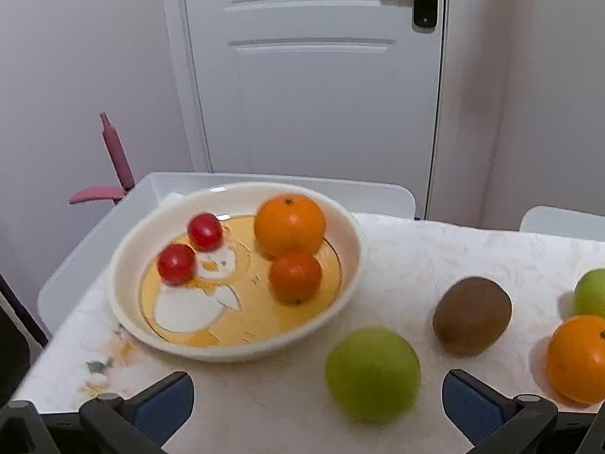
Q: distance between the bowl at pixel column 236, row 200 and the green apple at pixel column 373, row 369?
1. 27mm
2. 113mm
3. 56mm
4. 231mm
4
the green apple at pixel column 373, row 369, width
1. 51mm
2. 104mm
1
